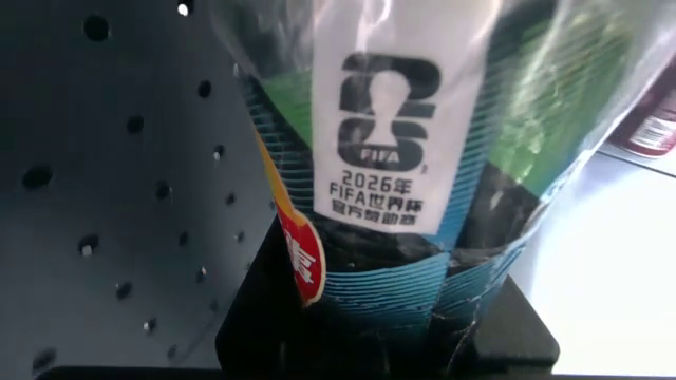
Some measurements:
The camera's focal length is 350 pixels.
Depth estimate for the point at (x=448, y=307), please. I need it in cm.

6 cm

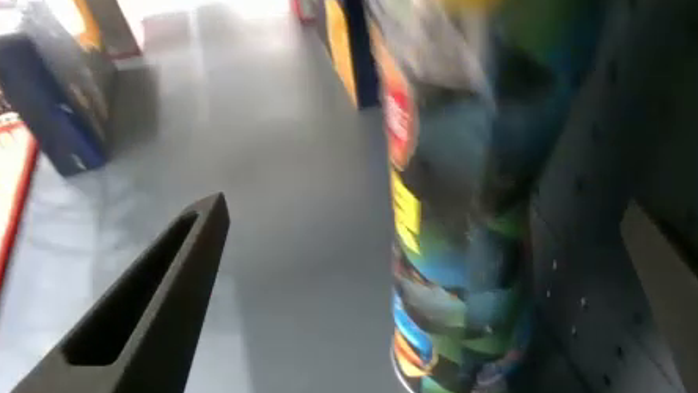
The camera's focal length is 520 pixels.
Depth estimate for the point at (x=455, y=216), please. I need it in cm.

14 cm

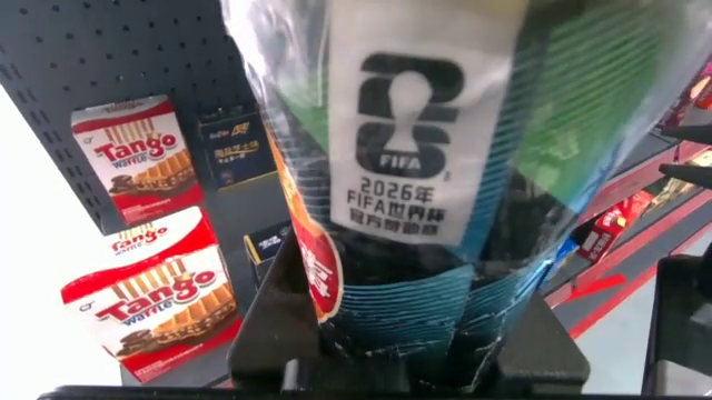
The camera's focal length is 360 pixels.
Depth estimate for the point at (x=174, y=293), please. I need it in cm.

27 cm

